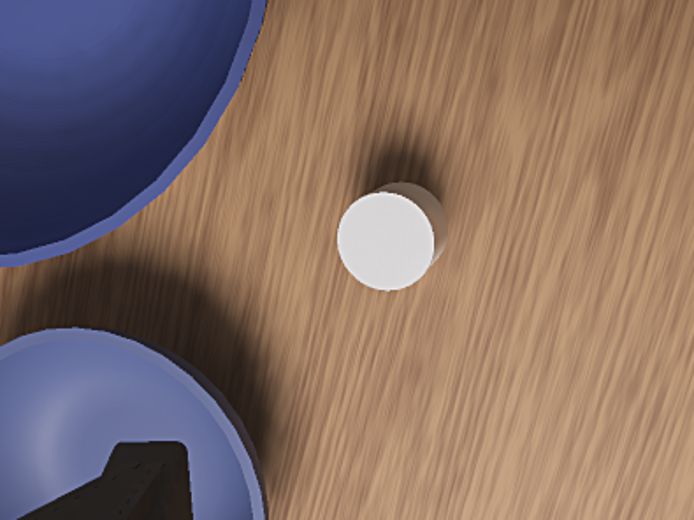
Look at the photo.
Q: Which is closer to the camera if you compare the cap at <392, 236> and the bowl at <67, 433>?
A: the cap
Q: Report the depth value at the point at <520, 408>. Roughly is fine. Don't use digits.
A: twenty-four centimetres
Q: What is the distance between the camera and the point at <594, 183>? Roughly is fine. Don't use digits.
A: twenty-three centimetres
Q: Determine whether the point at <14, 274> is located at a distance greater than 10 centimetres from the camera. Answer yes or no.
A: yes
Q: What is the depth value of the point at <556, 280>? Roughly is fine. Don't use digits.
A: twenty-three centimetres
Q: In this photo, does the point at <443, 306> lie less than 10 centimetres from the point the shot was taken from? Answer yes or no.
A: no
